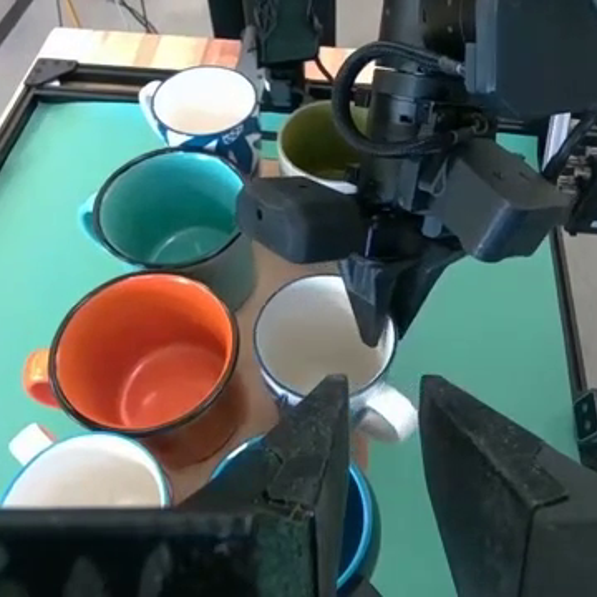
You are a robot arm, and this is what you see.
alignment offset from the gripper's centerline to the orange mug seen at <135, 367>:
16.1 cm left; 12.5 cm down.
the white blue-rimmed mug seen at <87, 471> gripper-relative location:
14.2 cm left; 12.4 cm down; 13.8 cm forward.
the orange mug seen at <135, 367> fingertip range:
33.2 cm.
